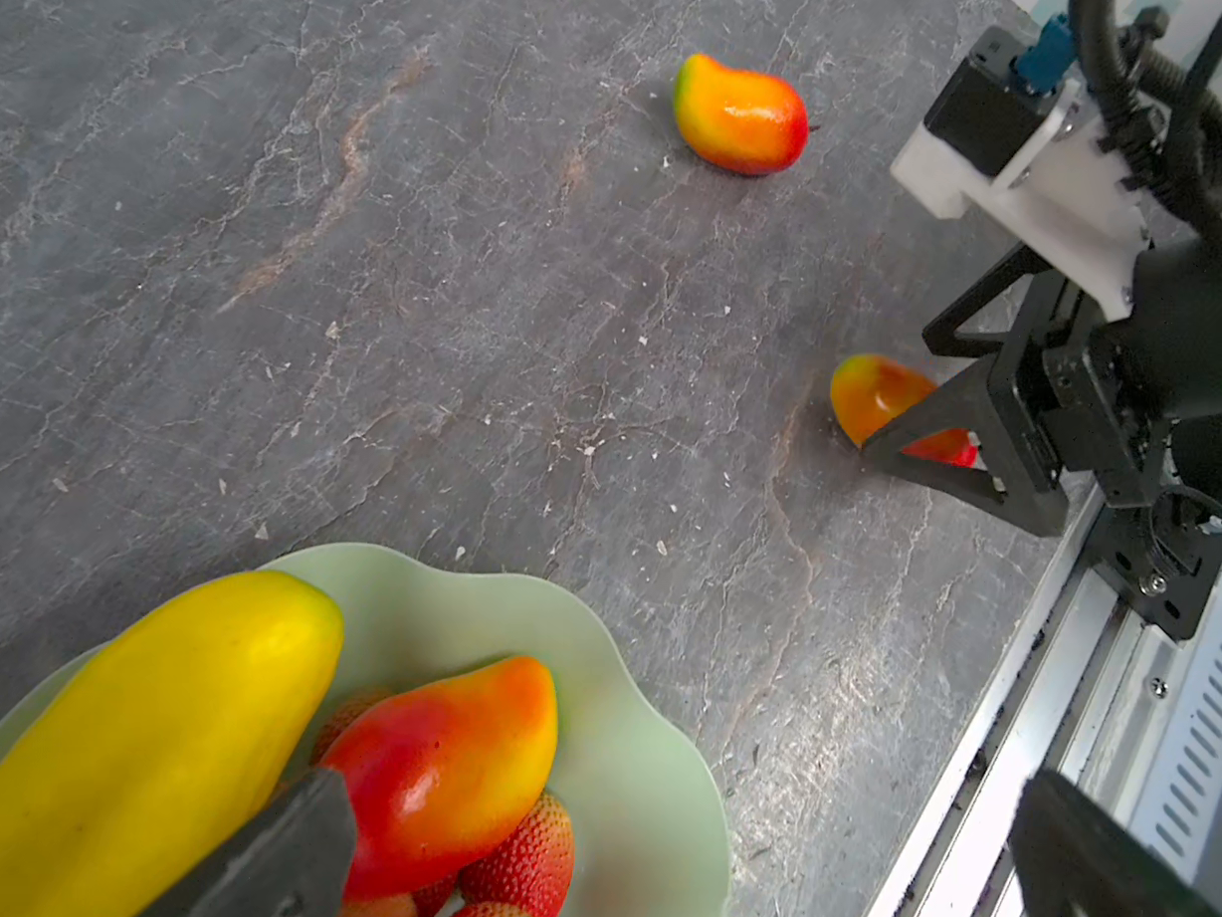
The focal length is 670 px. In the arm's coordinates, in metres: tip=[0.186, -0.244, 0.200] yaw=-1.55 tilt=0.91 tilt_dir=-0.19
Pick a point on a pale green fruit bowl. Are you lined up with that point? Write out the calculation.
Pale green fruit bowl: pixel (431, 623)
Spot straight below the gripper: (550, 776)
Offset right in the picture ≈ -0.045 m
Offset up in the picture ≈ 0.044 m
Picture right, in the arm's axes = (cos(yaw), sin(yaw)) = (cos(-1.55), sin(-1.55)) = (0.021, -1.000)
Picture up, in the arm's axes = (-sin(yaw), cos(yaw)) = (1.000, 0.021)
Move = offset right × picture right + offset up × picture up = -0.045 × (0.021, -1.000) + 0.044 × (1.000, 0.021) = (0.043, 0.046) m
Goal = tip + move = (0.186, -0.244) + (0.043, 0.046) = (0.229, -0.198) m
Distance to move = √(0.043² + 0.046²) = 0.063 m
Lined up (within 0.02 m)? 0.063 ≥ 0.02, so no
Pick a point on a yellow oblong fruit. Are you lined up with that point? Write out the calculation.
Yellow oblong fruit: pixel (139, 773)
Spot straight below the gripper: (550, 776)
Offset right in the picture ≈ -0.100 m
Offset up in the picture ≈ 0.004 m
Picture right, in the arm's axes = (cos(yaw), sin(yaw)) = (cos(-1.55), sin(-1.55)) = (0.021, -1.000)
Picture up, in the arm's axes = (-sin(yaw), cos(yaw)) = (1.000, 0.021)
Move = offset right × picture right + offset up × picture up = -0.100 × (0.021, -1.000) + 0.004 × (1.000, 0.021) = (0.002, 0.100) m
Goal = tip + move = (0.186, -0.244) + (0.002, 0.100) = (0.188, -0.144) m
Distance to move = √(0.002² + 0.100²) = 0.100 m
Lined up (within 0.02 m)? 0.100 ≥ 0.02, so no
